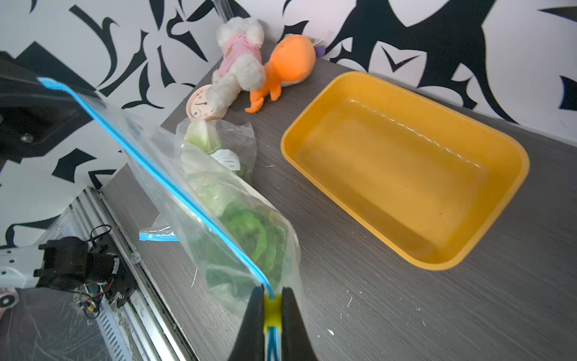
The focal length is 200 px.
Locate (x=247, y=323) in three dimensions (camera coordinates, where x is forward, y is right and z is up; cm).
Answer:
(7.1, -1.0, -4.6)

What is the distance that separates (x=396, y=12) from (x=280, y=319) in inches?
20.71

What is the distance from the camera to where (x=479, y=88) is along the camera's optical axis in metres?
0.392

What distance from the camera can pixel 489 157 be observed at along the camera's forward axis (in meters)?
0.333

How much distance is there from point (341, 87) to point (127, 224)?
64.8cm

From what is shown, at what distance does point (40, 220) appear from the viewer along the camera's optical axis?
0.617 metres

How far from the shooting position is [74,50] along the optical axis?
1.673 ft

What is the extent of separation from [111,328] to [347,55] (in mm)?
835

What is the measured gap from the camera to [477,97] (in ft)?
1.325

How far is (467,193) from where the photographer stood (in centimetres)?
34.8

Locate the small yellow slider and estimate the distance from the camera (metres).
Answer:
[272,310], 0.084 metres

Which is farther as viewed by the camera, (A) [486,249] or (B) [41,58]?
(B) [41,58]

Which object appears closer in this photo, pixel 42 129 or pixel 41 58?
pixel 42 129

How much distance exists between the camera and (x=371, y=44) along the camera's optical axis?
18.39 inches

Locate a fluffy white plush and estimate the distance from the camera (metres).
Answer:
(239, 53), 0.541 metres

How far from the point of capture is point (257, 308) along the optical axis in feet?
0.256

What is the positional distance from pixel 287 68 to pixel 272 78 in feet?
0.150

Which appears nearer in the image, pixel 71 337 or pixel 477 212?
pixel 477 212

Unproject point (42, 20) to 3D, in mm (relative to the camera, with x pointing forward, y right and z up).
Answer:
(453, -527, 340)
